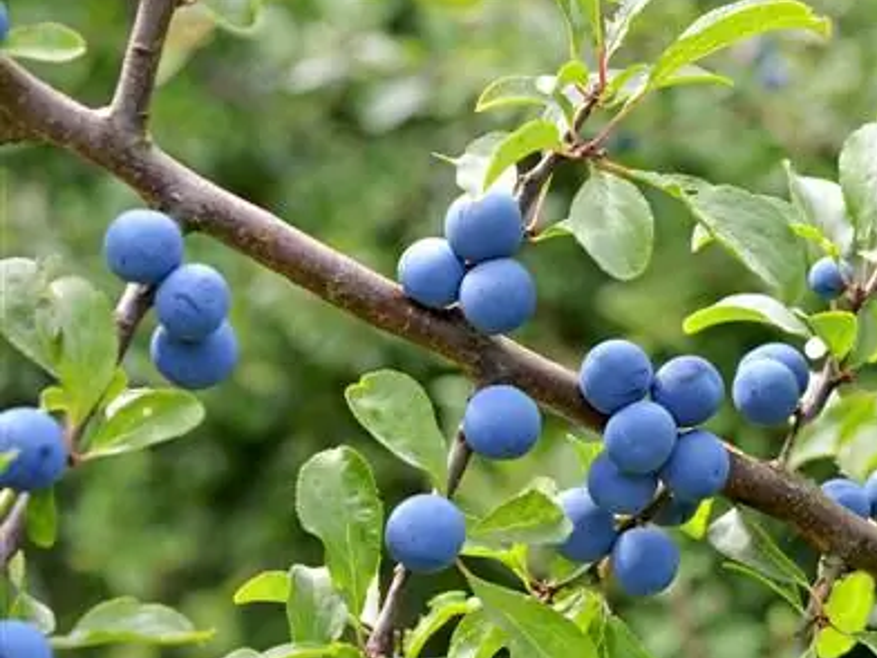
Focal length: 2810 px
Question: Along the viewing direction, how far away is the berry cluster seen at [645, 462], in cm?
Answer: Roughly 39.8 centimeters.

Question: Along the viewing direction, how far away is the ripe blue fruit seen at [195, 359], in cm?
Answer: Roughly 42.3 centimeters.

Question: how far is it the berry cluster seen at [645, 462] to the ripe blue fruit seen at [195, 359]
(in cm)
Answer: About 7.3 centimeters apart.

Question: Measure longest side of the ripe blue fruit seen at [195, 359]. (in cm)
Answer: Approximately 1.3 centimeters.

